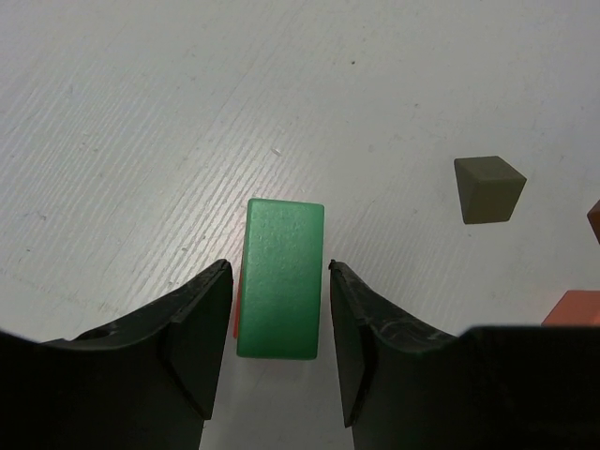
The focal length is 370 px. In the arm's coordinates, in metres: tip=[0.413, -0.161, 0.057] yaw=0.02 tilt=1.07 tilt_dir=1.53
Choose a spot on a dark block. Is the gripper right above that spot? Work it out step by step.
Dark block: pixel (490, 185)
Spot straight below the gripper: (279, 269)
Error right in the image ≈ 0.115 m
Error up in the image ≈ 0.048 m
Image right, in the arm's axes = (cos(yaw), sin(yaw)) = (cos(0.02), sin(0.02)) = (1.000, 0.020)
Image up, in the arm's axes = (-sin(yaw), cos(yaw)) = (-0.020, 1.000)
Move = error right * image right + error up * image up = 0.115 * (1.000, 0.020) + 0.048 * (-0.020, 1.000) = (0.114, 0.050) m
Target = tip + move = (0.413, -0.161) + (0.114, 0.050) = (0.527, -0.111) m
Distance to move = sqrt(0.114^2 + 0.050^2) = 0.124 m
Lined up (within 0.02 m)? 0.124 >= 0.02, so no
